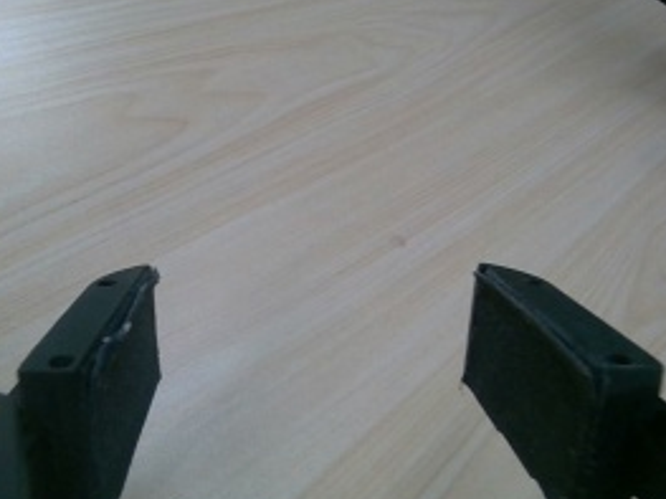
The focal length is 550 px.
The estimated depth of the point at (84,249) from the camera is 6.5 inches.
The camera sees the point at (213,44) at a depth of 9.8 inches.
In this image, the depth of the point at (188,115) is roughly 8.5 inches.
Taking depth into account, the point at (538,416) and the point at (84,249) are 5.4 inches apart.
The distance separating the point at (188,115) and the point at (315,307) is roughly 3.8 inches.
